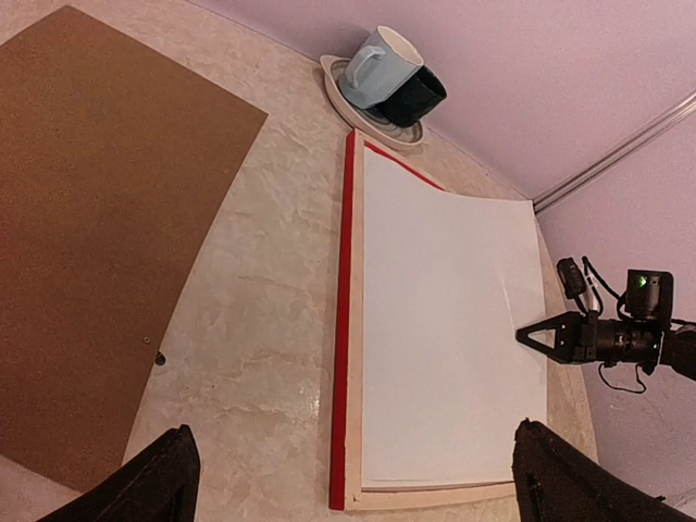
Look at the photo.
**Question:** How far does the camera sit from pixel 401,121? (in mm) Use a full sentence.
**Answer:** Judging by eye, pixel 401,121 is 567 mm from the camera.

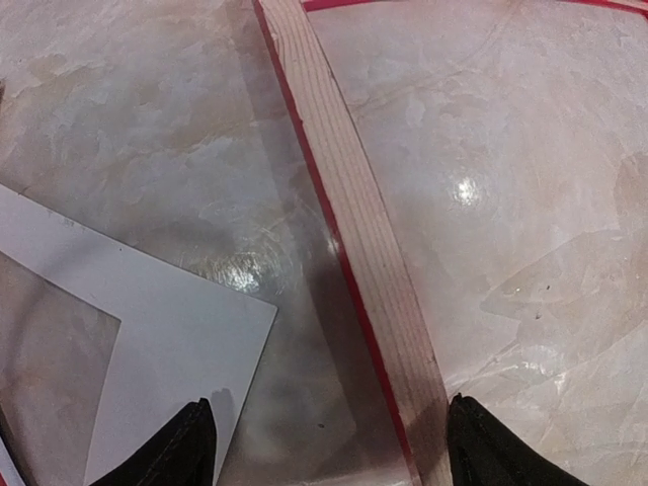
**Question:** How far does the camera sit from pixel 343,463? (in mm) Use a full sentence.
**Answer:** Judging by eye, pixel 343,463 is 110 mm from the camera.

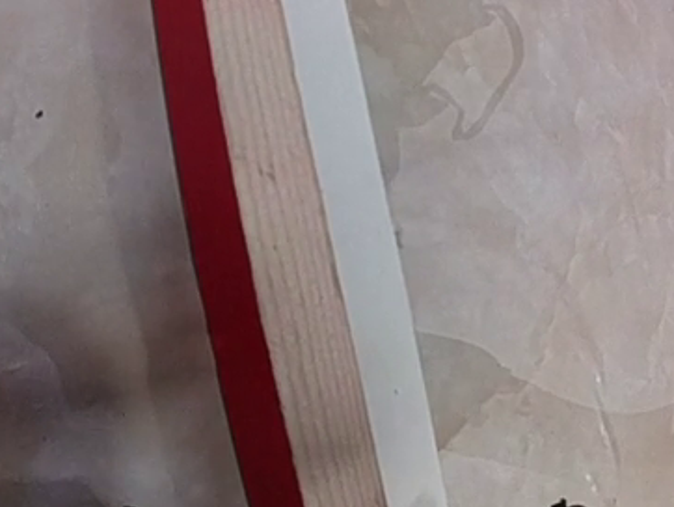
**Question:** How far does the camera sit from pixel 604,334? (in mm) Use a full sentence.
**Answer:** Judging by eye, pixel 604,334 is 186 mm from the camera.

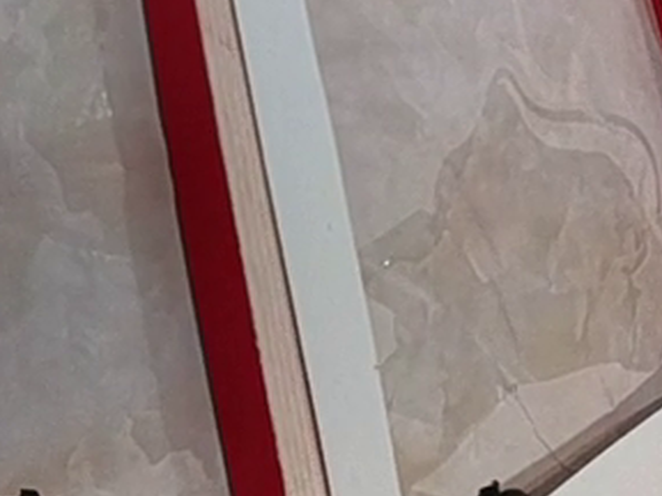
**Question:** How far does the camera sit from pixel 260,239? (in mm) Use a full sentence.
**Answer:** Judging by eye, pixel 260,239 is 169 mm from the camera.

